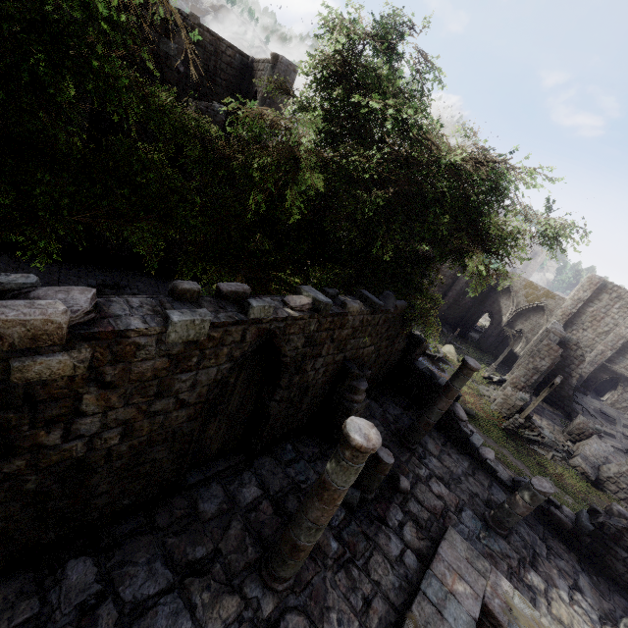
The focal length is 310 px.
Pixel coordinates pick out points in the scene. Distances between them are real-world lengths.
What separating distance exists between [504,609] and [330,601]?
14.7ft

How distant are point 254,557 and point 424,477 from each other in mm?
6555

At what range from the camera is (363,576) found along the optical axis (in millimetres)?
6938

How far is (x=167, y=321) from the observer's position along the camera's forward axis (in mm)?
4133

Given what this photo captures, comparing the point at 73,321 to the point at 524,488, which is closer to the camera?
the point at 73,321

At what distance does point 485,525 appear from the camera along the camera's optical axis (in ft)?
32.5

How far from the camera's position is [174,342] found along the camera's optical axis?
4.38 m

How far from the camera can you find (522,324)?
37.7 meters

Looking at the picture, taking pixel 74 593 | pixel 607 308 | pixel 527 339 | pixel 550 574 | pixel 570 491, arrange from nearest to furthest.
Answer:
1. pixel 74 593
2. pixel 550 574
3. pixel 570 491
4. pixel 607 308
5. pixel 527 339

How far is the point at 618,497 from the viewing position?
18719 millimetres

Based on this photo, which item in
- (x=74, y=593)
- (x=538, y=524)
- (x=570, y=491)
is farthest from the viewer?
(x=570, y=491)

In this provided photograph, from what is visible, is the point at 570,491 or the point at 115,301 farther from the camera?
the point at 570,491

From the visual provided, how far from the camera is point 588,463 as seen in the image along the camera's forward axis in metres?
19.6

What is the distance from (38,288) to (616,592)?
16.6 m

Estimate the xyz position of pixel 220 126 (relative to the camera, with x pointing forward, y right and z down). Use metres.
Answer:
(14.82, -4.42, -8.87)

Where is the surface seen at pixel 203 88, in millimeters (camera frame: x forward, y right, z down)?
(21594, -7592, -15487)

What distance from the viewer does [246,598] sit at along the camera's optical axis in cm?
573

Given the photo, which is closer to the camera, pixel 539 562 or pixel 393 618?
pixel 393 618

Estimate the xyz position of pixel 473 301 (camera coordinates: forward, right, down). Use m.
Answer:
(39.72, 20.17, -1.55)

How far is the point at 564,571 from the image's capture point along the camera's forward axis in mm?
9641

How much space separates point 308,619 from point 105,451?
4.84 metres

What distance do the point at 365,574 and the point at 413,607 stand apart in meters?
1.08

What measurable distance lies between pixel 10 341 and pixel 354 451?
4285 millimetres
